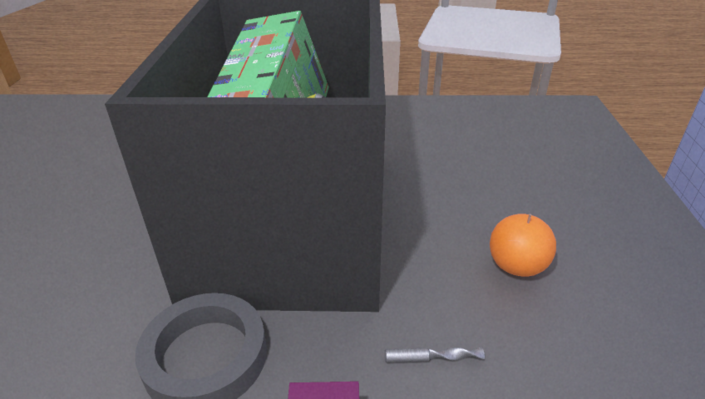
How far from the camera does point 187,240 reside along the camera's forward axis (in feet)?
1.439

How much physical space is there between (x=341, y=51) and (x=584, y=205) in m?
0.353

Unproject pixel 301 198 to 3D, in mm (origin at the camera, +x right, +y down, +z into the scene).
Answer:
(-41, -1, 407)

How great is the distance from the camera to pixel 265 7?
600 mm

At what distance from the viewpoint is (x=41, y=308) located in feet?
1.628

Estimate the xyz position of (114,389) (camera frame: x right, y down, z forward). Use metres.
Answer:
(-0.200, 0.160, 0.425)

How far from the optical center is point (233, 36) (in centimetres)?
62.2

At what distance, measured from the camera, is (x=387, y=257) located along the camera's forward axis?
54.9 centimetres

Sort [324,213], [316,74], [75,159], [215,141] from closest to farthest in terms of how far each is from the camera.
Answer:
[215,141] → [324,213] → [316,74] → [75,159]

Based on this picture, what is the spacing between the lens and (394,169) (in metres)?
0.685

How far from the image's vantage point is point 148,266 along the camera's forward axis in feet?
1.776

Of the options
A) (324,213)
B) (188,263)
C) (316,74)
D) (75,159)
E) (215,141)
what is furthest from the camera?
(75,159)

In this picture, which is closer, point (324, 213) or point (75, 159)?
point (324, 213)

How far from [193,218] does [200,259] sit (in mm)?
48

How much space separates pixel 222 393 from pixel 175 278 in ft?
0.394

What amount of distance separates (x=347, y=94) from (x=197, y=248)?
31.4cm

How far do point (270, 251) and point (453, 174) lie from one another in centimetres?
31.9

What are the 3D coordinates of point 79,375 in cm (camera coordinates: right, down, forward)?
(-23.5, 15.2, 43.7)

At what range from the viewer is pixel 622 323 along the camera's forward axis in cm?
47.5

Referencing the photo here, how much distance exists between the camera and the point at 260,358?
431 mm

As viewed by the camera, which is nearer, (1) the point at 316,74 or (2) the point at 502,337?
(2) the point at 502,337

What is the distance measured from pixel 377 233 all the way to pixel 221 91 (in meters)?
0.184
